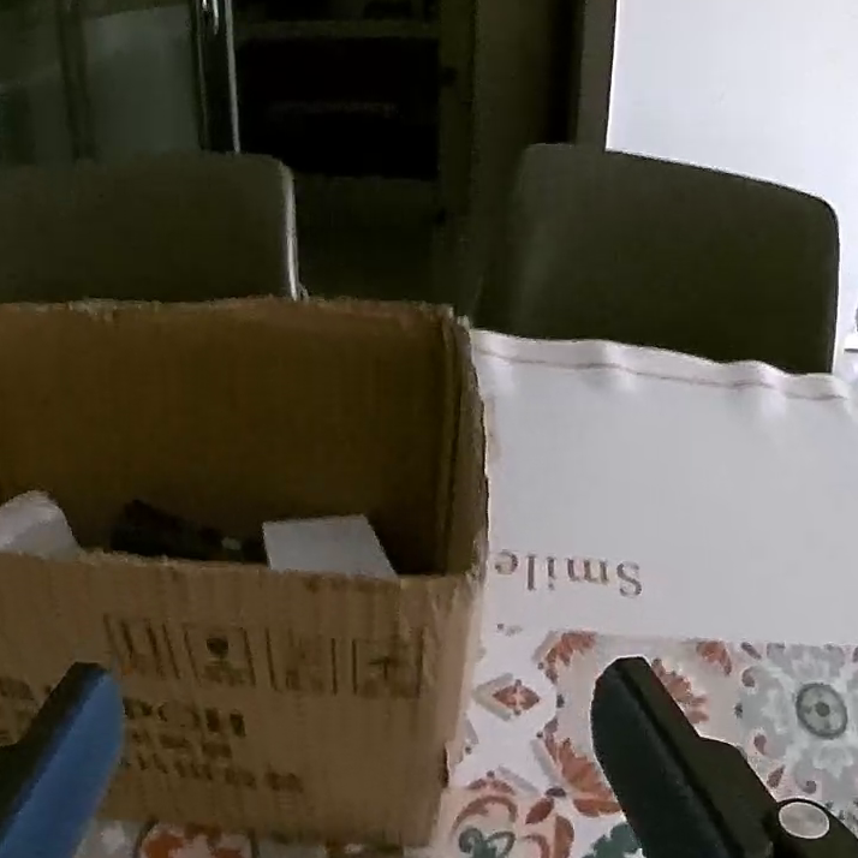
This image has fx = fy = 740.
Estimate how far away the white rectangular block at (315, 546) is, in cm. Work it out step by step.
Actual span ≈ 5.0 cm
Edges: (263, 546), (381, 546)
Span in pixels = 381 − 263 = 118 px
Distance from the camera = focal length × actual span / span in pixels = 740 × 5.0 / 118 = 31.4 cm
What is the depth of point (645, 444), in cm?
46.1
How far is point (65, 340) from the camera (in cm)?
29.4
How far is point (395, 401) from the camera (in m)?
0.299
